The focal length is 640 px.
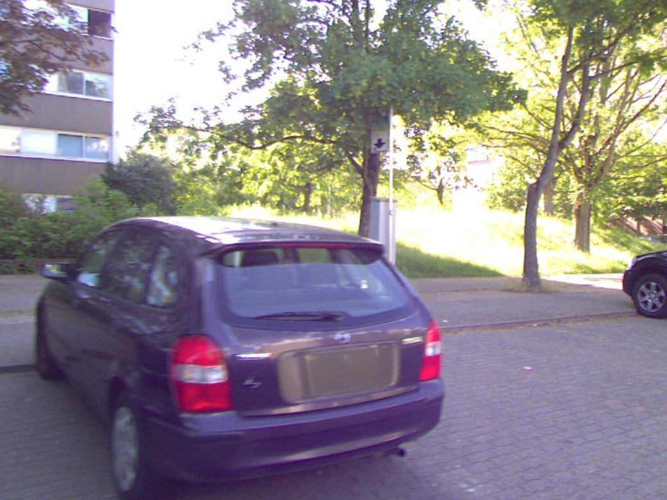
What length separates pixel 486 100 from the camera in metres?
10.2

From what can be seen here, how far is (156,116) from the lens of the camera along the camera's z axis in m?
16.4

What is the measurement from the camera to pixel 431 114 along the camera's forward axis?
41.8 feet

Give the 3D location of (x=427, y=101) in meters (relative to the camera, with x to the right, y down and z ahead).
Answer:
(1.60, -2.43, 10.75)

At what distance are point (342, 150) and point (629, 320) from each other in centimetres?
926

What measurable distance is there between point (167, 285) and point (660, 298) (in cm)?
934

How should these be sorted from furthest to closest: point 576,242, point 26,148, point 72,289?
point 26,148 > point 576,242 > point 72,289

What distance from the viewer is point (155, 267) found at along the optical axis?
3411mm

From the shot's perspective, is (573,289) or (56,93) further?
(56,93)

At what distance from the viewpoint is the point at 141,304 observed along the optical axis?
3342 mm

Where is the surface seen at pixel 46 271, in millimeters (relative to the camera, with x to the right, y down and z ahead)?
(-2119, 150, 4819)

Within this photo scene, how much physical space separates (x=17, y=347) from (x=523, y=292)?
29.1ft

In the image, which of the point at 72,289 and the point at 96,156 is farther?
the point at 96,156

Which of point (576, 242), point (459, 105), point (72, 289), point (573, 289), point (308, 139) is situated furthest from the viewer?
point (576, 242)

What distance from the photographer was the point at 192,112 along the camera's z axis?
56.2 ft

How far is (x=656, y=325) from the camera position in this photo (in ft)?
29.7

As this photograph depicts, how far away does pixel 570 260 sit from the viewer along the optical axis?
63.7 ft

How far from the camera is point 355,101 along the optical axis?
10346 mm

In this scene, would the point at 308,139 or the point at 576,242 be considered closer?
the point at 308,139

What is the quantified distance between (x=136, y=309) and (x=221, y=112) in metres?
14.3

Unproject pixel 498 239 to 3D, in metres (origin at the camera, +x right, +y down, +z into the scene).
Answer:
(5.92, -0.36, 22.67)

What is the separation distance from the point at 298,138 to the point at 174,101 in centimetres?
347

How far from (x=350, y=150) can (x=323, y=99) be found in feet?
15.9
